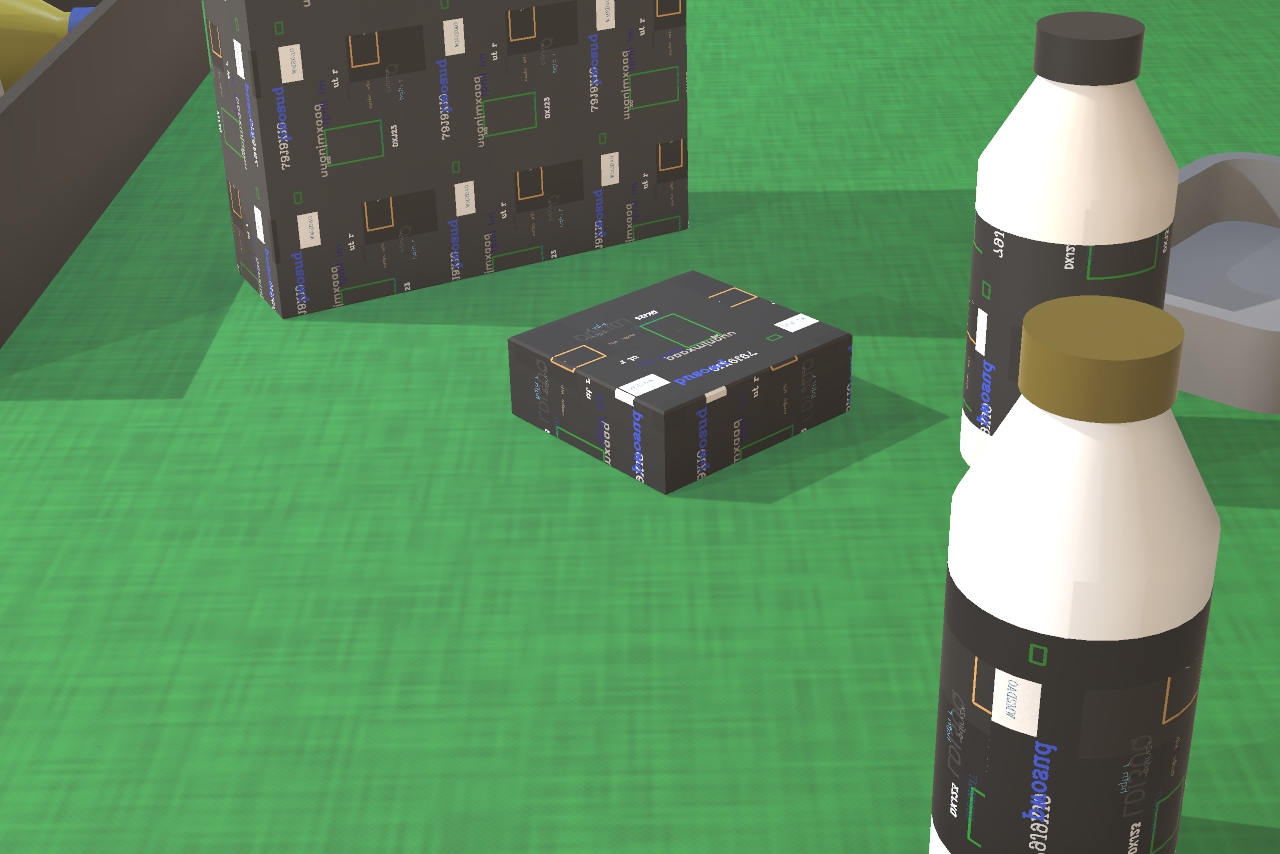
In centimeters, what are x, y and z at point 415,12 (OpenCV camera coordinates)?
(-8.1, -14.9, 67.3)

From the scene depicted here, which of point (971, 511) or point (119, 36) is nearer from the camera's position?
point (971, 511)

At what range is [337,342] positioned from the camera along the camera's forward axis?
2.221 feet

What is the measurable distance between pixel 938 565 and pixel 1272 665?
3.74 inches

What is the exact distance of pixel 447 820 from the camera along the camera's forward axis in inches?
17.20

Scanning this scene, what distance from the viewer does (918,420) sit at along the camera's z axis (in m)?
0.613

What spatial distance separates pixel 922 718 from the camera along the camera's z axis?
46.8cm

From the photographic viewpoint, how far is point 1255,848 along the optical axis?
1.385 feet

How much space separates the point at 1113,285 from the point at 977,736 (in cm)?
19.8

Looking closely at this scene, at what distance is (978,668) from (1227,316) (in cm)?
28.0

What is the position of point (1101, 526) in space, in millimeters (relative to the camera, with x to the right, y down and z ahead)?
(87, 19, 351)

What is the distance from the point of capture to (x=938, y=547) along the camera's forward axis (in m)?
0.541

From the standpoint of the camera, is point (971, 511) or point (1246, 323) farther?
point (1246, 323)

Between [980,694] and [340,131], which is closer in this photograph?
[980,694]

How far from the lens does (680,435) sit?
56.6cm

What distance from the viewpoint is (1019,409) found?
0.364 metres

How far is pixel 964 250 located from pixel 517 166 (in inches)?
7.09
